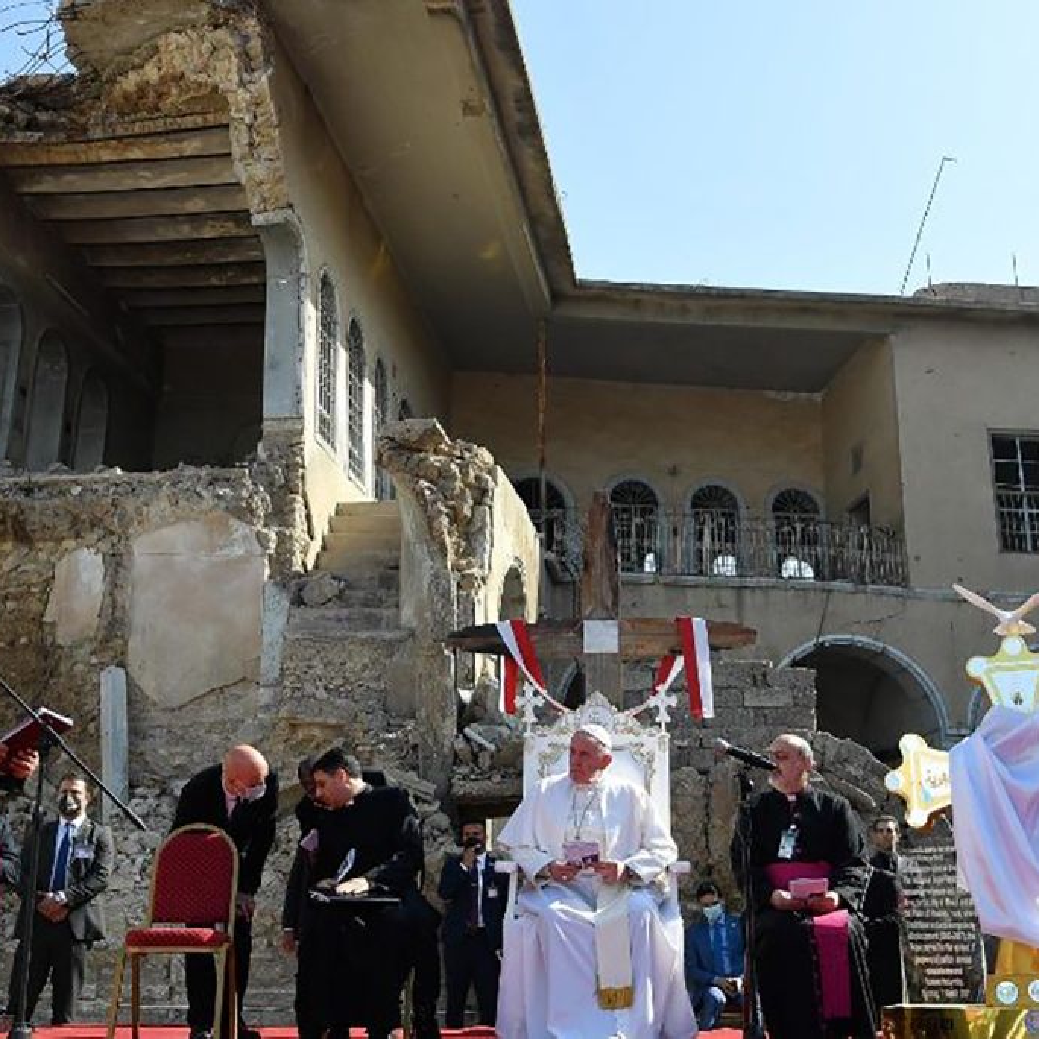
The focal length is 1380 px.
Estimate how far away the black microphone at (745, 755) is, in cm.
680.1
